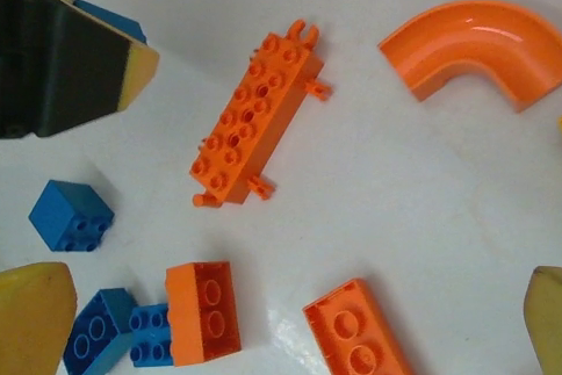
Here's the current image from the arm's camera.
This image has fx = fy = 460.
After a vertical cut through the gripper's center, which piece, right or left, should I keep to hold on to the blue lego at (70, 216)?
=> Left.
Rejecting the object shown lower in the frame, which of the orange brick at (201, 315) or the orange arch would be chosen?
=> The orange arch.
Is the blue lego at (70, 216)'s pixel x-coordinate greater than half the image width?
=> No.
If the photo is trimmed a little at a time from the top, which of the blue lego at (70, 216) or the orange brick at (201, 315) gets cut off first?
=> The blue lego.
Should a gripper that must stay clear of the orange arch avoid moving right from the orange brick at (201, 315), as seen by the camera?
=> Yes.
Cropping slivers off the image's lower edge, which object is lost sooner, the orange arch or the blue lego at (70, 216)?
=> The blue lego.
